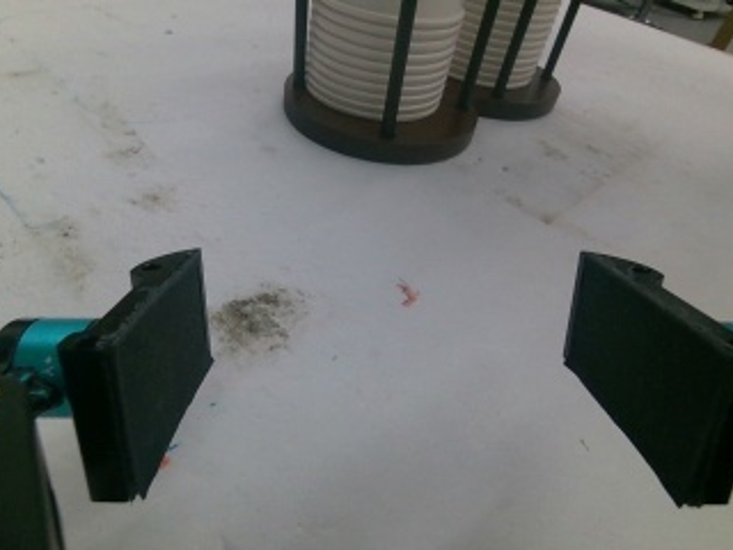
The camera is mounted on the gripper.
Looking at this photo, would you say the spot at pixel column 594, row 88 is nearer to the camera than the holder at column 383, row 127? no
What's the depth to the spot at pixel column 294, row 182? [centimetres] Roughly 22.0 centimetres from the viewpoint.
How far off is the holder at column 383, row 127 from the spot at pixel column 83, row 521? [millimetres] Roughly 196 millimetres in a straight line.
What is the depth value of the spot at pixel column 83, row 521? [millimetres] Looks like 106 millimetres.
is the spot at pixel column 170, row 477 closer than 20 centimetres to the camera yes
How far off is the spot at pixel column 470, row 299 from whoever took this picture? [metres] Estimated at 0.184 metres.
